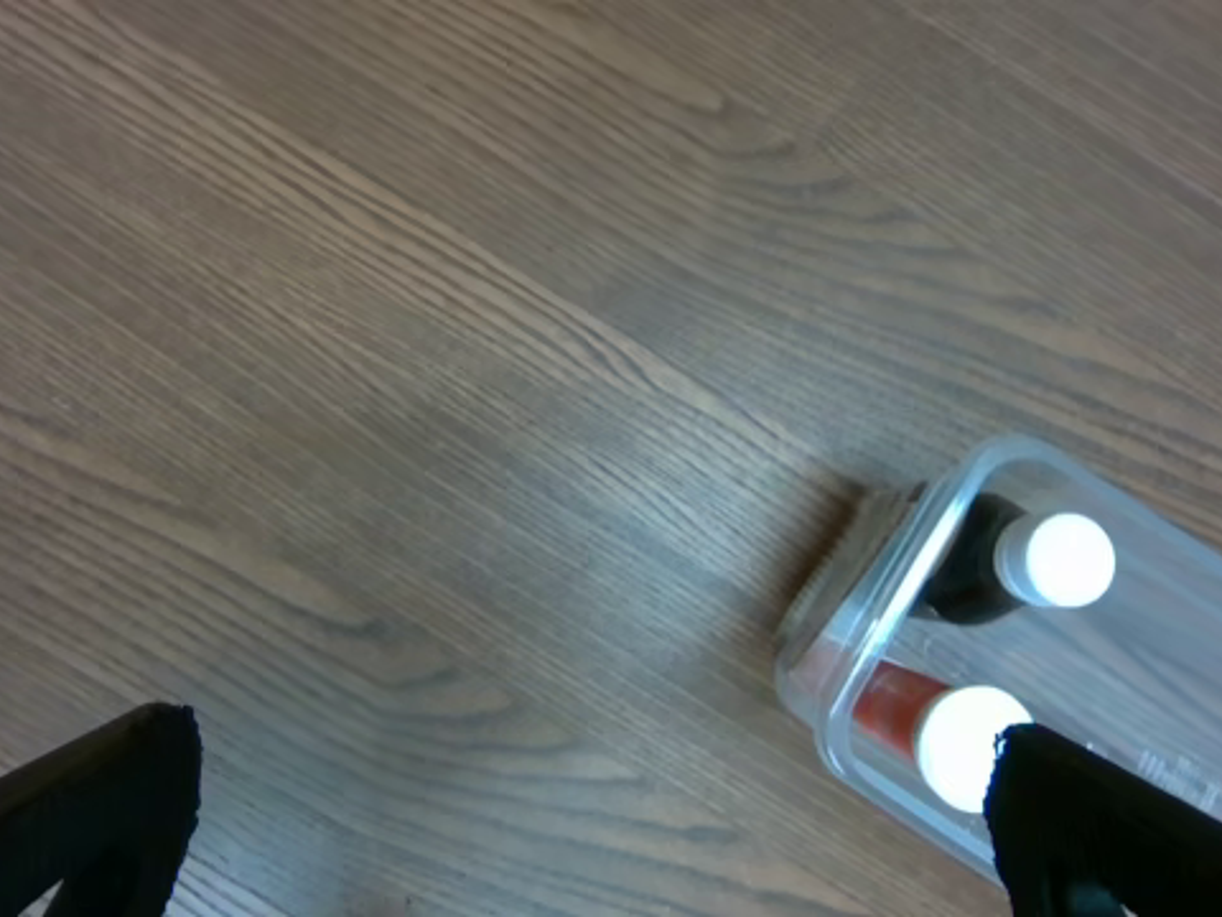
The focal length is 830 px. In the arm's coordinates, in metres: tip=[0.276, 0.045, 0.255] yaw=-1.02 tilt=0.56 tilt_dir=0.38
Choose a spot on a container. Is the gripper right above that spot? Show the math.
Container: pixel (1190, 676)
Going straight down, the gripper lands at: (523, 597)
Error right in the picture: about 0.308 m
Error up in the picture: about -0.035 m
Picture right, in the arm's axes = (cos(yaw), sin(yaw)) = (cos(-1.02), sin(-1.02)) = (0.523, -0.852)
Picture up, in the arm's axes = (-sin(yaw), cos(yaw)) = (0.852, 0.523)
Move = error right * picture right + error up * picture up = 0.308 * (0.523, -0.852) + (-0.035) * (0.852, 0.523) = (0.131, -0.281) m
Target = tip + move = (0.276, 0.045) + (0.131, -0.281) = (0.407, -0.236) m
Distance to move = sqrt(0.131^2 + (-0.281)^2) = 0.310 m
Lined up (within 0.02 m)? 0.310 >= 0.02, so no
